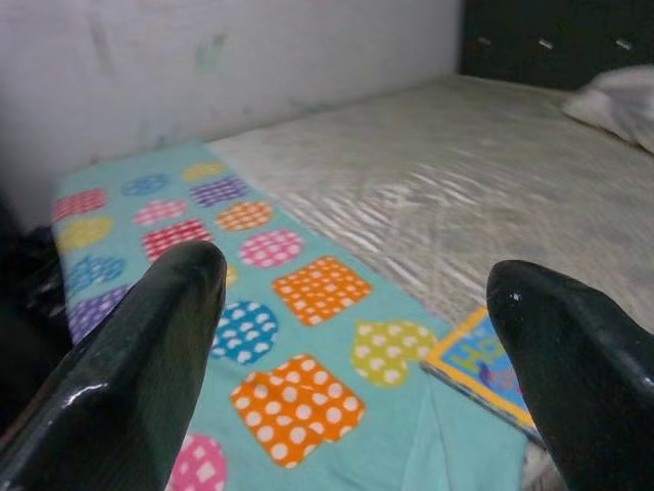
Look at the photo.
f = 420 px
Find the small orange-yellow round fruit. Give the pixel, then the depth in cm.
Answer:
no small orange-yellow round fruit in view
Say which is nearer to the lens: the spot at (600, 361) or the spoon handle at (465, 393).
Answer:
spoon handle not found
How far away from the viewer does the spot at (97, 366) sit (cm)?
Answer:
5.8
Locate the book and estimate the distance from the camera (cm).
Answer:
(489, 363), 50.9 cm
